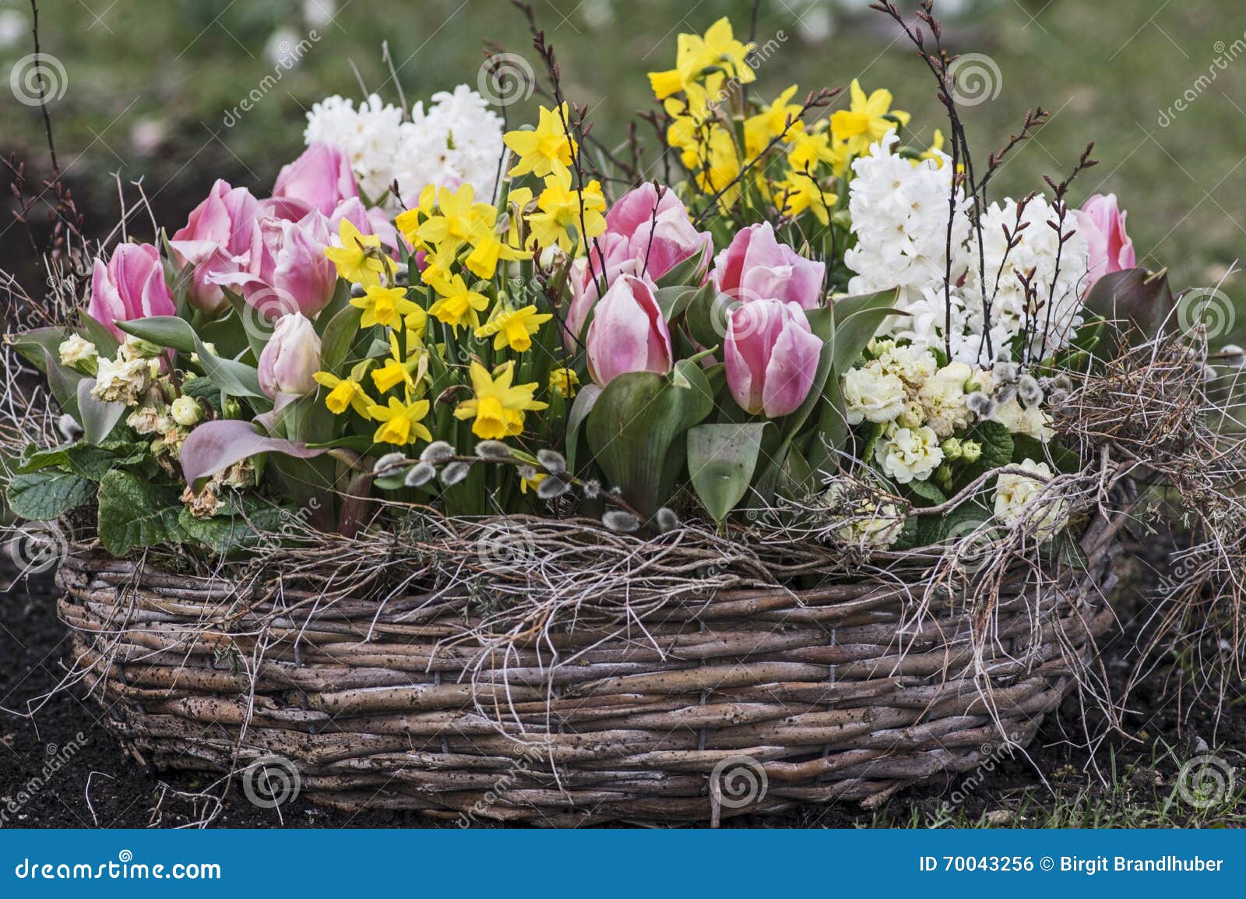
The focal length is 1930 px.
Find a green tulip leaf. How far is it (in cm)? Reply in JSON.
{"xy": [647, 430], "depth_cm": 90.2}
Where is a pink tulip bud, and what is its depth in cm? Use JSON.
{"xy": [216, 242], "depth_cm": 98.3}
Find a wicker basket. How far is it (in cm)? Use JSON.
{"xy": [582, 708], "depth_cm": 90.7}
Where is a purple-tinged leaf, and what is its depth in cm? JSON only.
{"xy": [232, 448], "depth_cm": 90.9}
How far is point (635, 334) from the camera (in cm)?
89.1
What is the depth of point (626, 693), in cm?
90.6
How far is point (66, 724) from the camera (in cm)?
109.1
